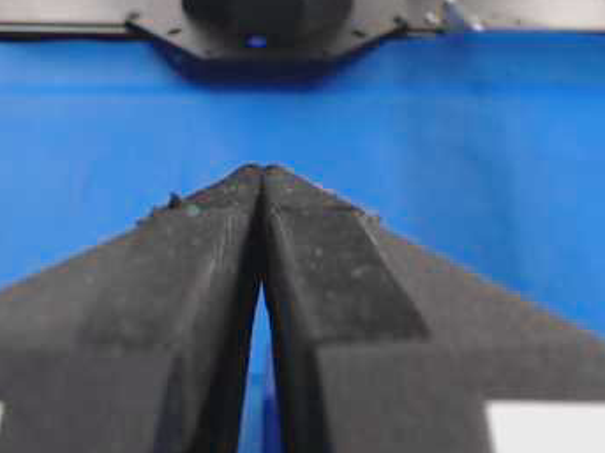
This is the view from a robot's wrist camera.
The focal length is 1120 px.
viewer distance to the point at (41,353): 91 millimeters
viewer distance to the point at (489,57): 775 millimeters
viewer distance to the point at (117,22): 789 millimeters
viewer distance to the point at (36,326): 96 millimeters
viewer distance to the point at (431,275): 113 millimeters
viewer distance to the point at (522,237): 642 millimeters
